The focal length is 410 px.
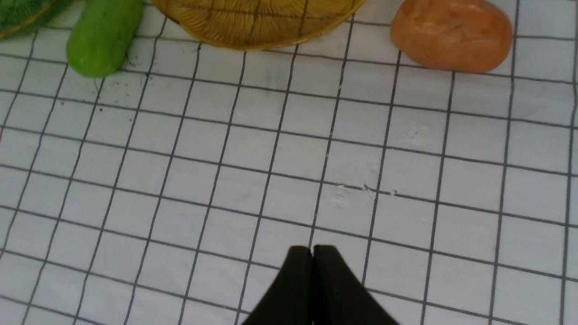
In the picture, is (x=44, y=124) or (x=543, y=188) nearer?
(x=543, y=188)

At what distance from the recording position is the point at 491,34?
0.309 meters

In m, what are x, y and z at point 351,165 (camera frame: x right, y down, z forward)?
(0.047, -0.004, 0.355)

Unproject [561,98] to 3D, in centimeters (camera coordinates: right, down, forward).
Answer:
(21.7, -5.9, 33.9)

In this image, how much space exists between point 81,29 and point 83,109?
0.079 meters

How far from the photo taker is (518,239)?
1.044 feet

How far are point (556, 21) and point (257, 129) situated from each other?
27.9 centimetres

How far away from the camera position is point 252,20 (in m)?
0.408

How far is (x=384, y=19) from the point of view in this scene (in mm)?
384

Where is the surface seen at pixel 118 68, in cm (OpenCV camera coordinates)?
(-18.4, -10.4, 42.3)

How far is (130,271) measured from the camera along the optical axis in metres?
0.366

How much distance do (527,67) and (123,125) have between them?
14.70 inches

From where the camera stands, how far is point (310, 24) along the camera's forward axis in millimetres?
395

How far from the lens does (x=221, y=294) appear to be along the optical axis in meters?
0.347

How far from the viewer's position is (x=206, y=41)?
1.238 ft

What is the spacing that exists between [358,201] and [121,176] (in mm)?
226

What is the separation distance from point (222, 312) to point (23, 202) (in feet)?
0.760

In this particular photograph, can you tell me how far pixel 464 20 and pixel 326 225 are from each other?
192mm

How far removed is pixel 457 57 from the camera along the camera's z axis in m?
0.320
